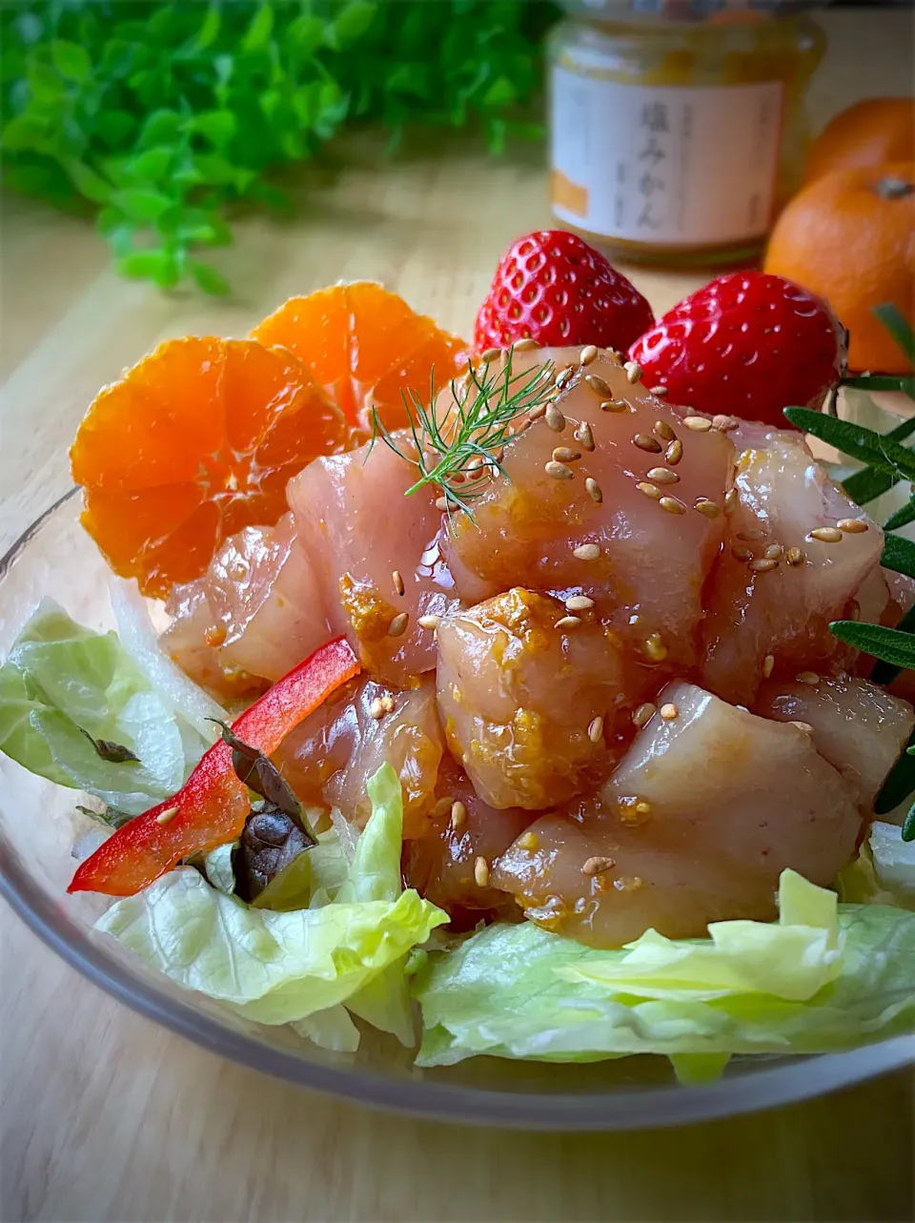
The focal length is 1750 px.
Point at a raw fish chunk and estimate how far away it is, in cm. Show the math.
Position in the image: (686, 828)
Opposite edges: (514, 894), (833, 769)
Size in pixels = √((833 − 514)² + (894 − 769)²) = 343 px
Real size ≈ 4.8 cm
Distance = focal length × real size ÷ size in pixels = 1750 × 4.8 ÷ 343 = 24.5 cm
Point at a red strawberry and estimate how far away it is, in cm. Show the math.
Position in the image: (746, 348)
Opposite edges: (629, 353), (844, 345)
Size in pixels = √((844 − 629)² + (353 − 345)²) = 215 px
Real size ≈ 3.8 cm
Distance = focal length × real size ÷ size in pixels = 1750 × 3.8 ÷ 215 = 30.9 cm
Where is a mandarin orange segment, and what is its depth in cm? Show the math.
Position in the image: (197, 454)
Opposite edges: (91, 535), (302, 366)
Size in pixels = √((302 − 91)² + (535 − 366)²) = 270 px
Real size ≈ 4.6 cm
Distance = focal length × real size ÷ size in pixels = 1750 × 4.6 ÷ 270 = 29.8 cm
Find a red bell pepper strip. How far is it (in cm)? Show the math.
Position in the image: (212, 784)
Opposite edges: (104, 891), (351, 649)
Size in pixels = √((351 − 104)² + (891 − 649)²) = 346 px
Real size ≈ 5.2 cm
Distance = focal length × real size ÷ size in pixels = 1750 × 5.2 ÷ 346 = 26.3 cm
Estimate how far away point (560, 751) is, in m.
0.246
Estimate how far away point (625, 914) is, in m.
0.243
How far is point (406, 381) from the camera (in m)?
0.318
